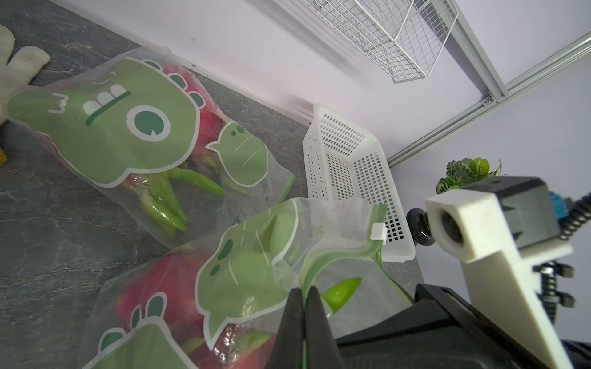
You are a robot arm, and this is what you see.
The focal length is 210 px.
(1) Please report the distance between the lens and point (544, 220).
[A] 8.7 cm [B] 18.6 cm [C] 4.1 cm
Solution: [A]
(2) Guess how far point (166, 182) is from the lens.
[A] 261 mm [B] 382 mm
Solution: [A]
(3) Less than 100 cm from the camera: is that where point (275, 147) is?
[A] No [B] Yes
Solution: [B]
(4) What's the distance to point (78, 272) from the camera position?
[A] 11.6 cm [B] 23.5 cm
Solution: [B]
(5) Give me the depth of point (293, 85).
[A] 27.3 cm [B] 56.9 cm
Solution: [B]
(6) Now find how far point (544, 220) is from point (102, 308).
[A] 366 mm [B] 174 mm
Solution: [A]
